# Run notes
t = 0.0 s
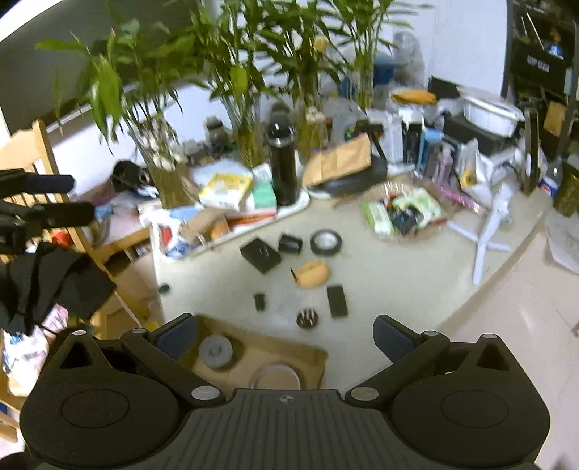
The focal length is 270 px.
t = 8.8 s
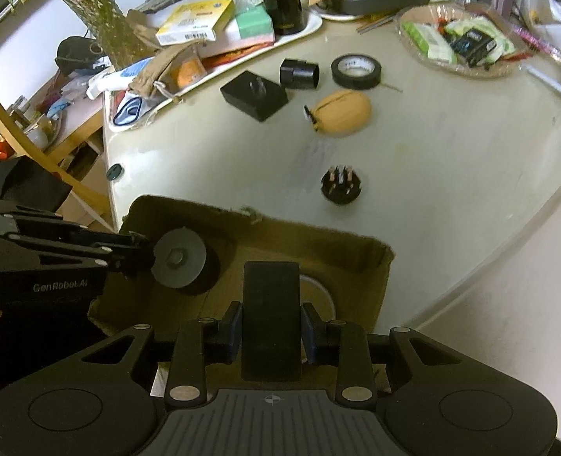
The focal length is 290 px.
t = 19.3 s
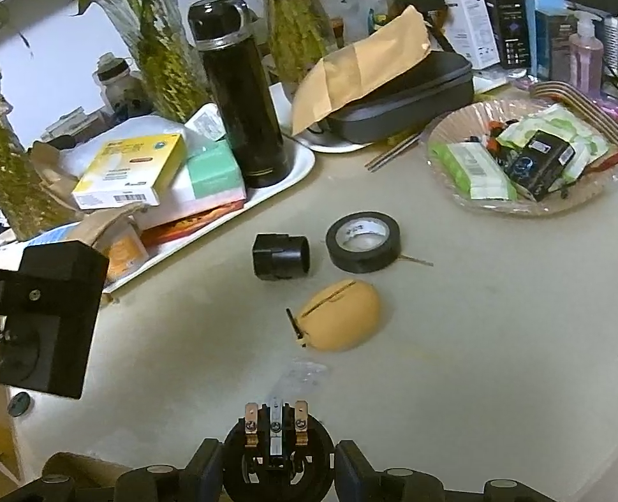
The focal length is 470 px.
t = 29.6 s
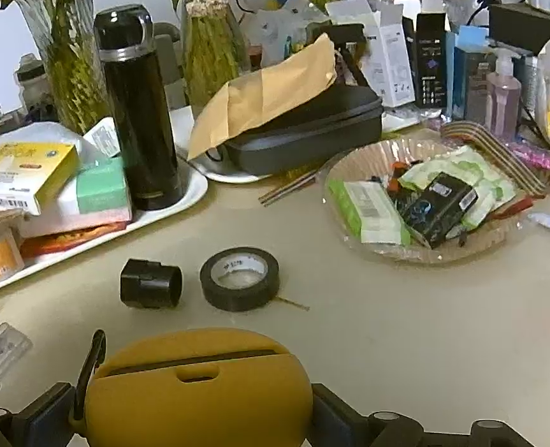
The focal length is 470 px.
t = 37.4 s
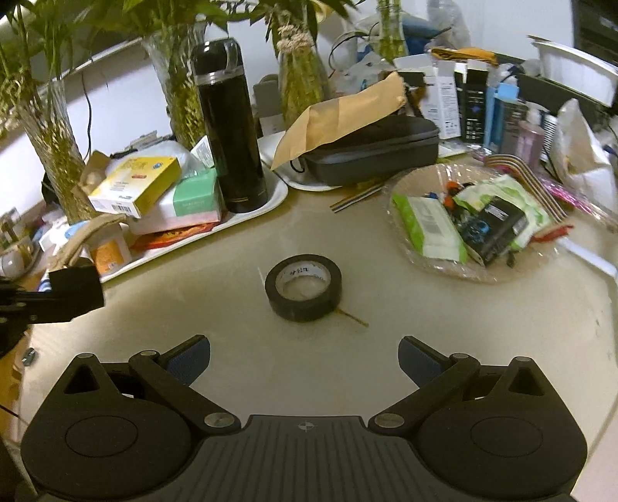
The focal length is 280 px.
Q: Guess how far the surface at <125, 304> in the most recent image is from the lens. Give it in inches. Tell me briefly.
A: Roughly 11.8 inches.
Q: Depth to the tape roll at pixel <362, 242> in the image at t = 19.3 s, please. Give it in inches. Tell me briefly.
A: About 18.6 inches from the camera.
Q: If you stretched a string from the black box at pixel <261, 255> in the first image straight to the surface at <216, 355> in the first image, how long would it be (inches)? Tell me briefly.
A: Estimated: 9.5 inches.
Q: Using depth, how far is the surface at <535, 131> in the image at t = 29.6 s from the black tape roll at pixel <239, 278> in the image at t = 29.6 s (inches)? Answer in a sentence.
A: They're about 19.8 inches apart.
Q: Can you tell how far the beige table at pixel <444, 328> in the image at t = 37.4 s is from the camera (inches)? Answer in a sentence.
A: Its depth is about 9.1 inches.
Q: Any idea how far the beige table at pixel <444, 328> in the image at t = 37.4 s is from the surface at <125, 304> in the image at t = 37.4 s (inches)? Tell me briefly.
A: Best guess: 13.6 inches.
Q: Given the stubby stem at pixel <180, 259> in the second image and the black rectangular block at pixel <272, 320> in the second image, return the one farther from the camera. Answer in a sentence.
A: It would be the stubby stem.
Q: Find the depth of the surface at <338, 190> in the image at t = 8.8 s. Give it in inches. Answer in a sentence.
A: That's 11.1 inches.
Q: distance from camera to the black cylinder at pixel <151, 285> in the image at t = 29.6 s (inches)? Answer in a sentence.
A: It's roughly 15.6 inches from the lens.
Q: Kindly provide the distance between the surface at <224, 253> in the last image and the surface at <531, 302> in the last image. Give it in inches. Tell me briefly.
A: approx 13.8 inches
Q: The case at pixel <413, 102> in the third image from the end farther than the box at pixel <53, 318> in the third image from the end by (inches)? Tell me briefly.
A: 14.1 inches behind.
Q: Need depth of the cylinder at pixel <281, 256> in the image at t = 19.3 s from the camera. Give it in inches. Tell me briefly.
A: Approximately 17.2 inches.
